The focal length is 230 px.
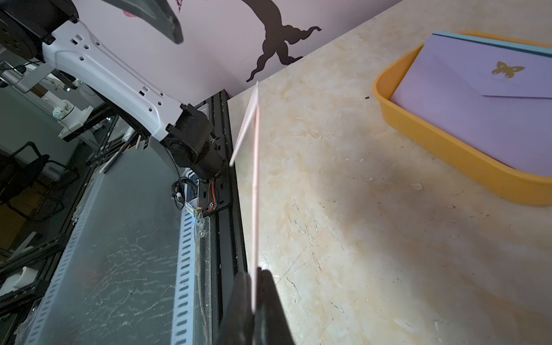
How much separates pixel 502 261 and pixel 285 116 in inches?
15.08

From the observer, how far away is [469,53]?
32.8 cm

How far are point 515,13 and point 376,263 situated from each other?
0.479 meters

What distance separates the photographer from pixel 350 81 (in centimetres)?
49.7

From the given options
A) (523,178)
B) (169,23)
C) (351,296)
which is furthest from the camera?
(351,296)

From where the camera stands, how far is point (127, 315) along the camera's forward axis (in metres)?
0.387

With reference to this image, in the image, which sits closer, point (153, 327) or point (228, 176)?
point (153, 327)

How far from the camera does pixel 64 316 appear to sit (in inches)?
17.28

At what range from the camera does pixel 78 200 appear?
69.4 cm

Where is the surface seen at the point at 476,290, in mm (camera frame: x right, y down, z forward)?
(195, 107, 260)

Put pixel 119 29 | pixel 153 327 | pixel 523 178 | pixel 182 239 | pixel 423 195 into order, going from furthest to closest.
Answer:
pixel 119 29 > pixel 182 239 > pixel 153 327 > pixel 423 195 > pixel 523 178

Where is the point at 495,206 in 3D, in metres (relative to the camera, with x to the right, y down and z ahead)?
(0.244, 0.034, 0.292)

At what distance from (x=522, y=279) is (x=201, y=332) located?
36.3 centimetres

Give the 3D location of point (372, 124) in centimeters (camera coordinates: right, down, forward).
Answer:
(16.5, -8.1, 41.5)

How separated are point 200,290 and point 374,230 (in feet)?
0.877

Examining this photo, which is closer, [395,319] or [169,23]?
[169,23]

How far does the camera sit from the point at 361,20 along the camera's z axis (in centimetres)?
65.9

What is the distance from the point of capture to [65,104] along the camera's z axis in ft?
3.329

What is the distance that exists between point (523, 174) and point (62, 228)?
97.1 centimetres

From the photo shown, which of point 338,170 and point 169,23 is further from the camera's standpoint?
point 338,170

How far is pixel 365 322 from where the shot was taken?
0.277 meters

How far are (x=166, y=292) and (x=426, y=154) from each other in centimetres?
45.0

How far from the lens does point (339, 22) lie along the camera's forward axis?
0.649 meters
